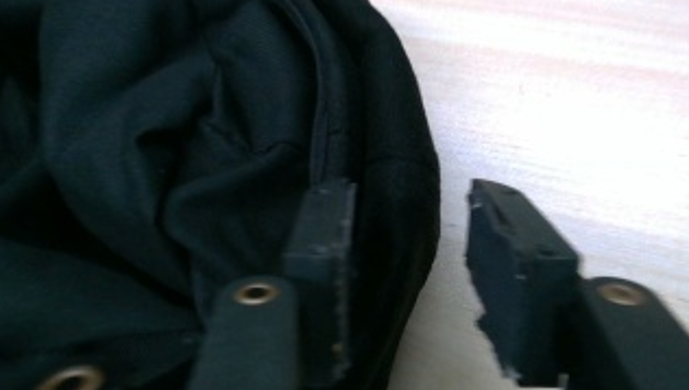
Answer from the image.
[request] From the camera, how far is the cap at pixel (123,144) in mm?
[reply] roughly 134 millimeters
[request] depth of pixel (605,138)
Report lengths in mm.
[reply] roughly 164 millimeters
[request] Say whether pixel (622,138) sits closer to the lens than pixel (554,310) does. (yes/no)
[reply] no
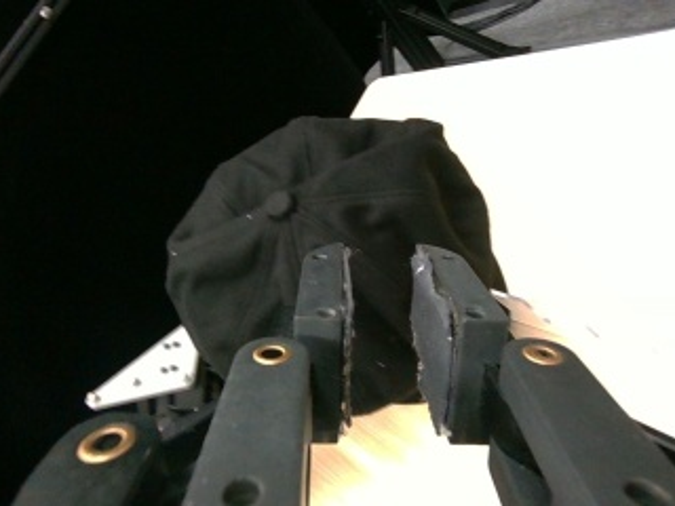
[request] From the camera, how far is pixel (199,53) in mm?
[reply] roughly 1219 millimeters
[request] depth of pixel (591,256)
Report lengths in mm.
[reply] roughly 379 millimeters
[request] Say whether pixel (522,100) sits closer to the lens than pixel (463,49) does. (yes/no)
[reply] yes
